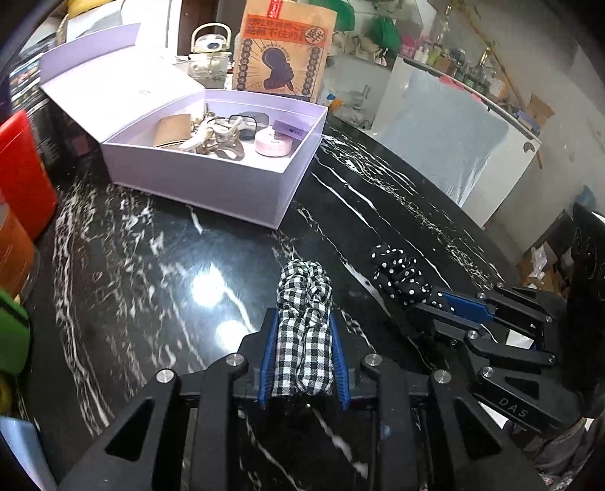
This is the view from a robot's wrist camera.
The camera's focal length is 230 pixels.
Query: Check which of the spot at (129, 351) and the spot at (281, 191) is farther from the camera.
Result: The spot at (281, 191)
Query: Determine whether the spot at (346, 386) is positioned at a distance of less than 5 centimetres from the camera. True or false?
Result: False
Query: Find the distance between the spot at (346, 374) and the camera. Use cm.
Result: 7.2 centimetres
